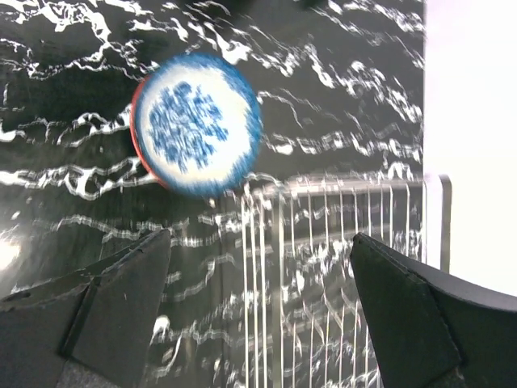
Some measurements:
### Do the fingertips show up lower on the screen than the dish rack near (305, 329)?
No.

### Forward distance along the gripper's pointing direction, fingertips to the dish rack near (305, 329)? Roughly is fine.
Estimated 6 centimetres.

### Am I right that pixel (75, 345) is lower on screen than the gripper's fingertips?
Yes.

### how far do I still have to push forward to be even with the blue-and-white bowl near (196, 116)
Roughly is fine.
About 17 centimetres.

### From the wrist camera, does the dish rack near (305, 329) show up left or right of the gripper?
I'm going with right.

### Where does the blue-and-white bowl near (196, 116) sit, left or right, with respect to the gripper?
The answer is left.

